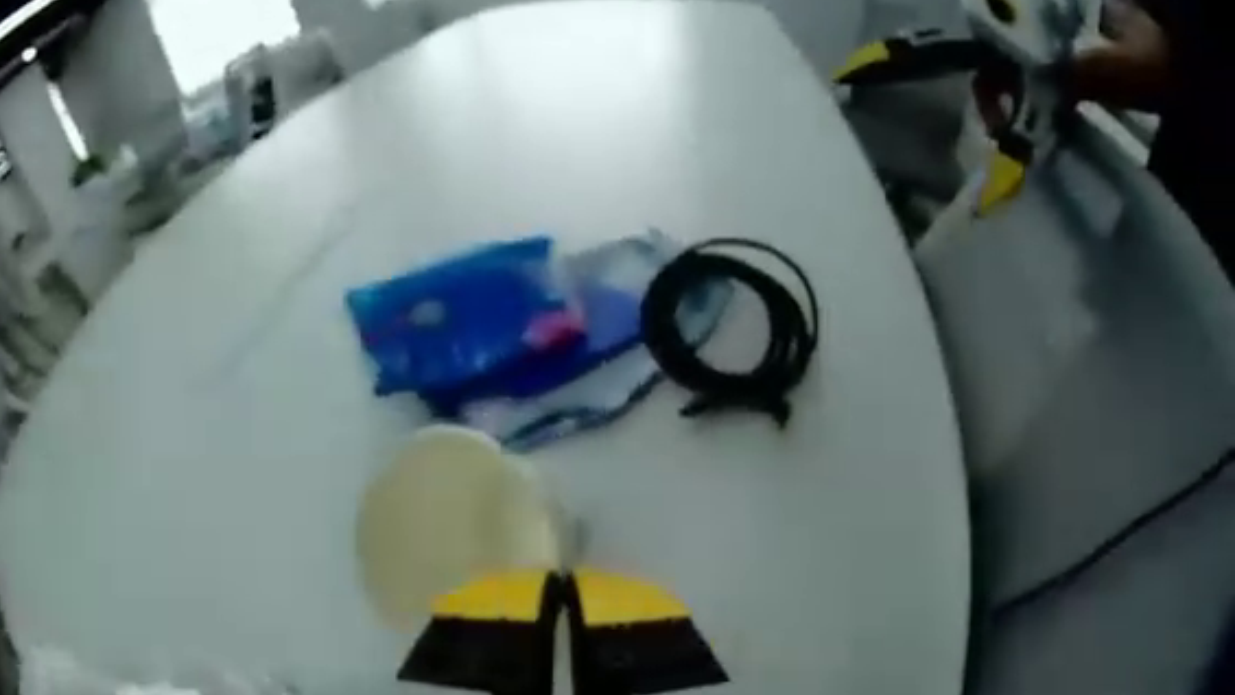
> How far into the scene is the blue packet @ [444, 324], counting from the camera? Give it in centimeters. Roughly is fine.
27 cm
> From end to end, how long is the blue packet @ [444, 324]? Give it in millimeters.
122 mm
